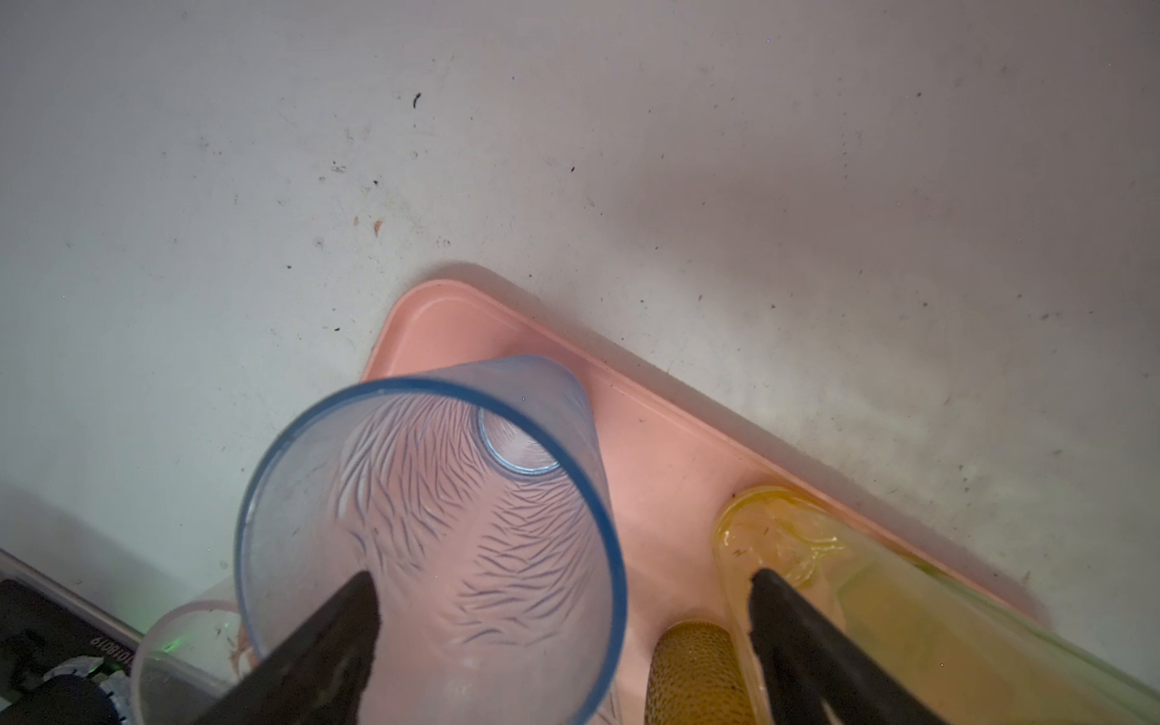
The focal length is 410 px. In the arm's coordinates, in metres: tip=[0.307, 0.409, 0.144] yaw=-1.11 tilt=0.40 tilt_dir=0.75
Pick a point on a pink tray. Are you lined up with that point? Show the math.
Pink tray: pixel (678, 466)
Going straight down, the gripper lands at: (580, 439)
Offset right in the picture ≈ 0.052 m
Offset up in the picture ≈ -0.012 m
Picture right, in the arm's axes = (cos(yaw), sin(yaw)) = (cos(-1.11), sin(-1.11)) = (0.445, -0.896)
Picture up, in the arm's axes = (-sin(yaw), cos(yaw)) = (0.896, 0.445)
Move = offset right × picture right + offset up × picture up = 0.052 × (0.445, -0.896) + (-0.012) × (0.896, 0.445) = (0.012, -0.052) m
Goal = tip + move = (0.307, 0.409) + (0.012, -0.052) = (0.319, 0.357) m
Length of the move = √(0.012² + (-0.052)²) = 0.053 m
Lined up (within 0.02 m)? 0.053 ≥ 0.02, so no
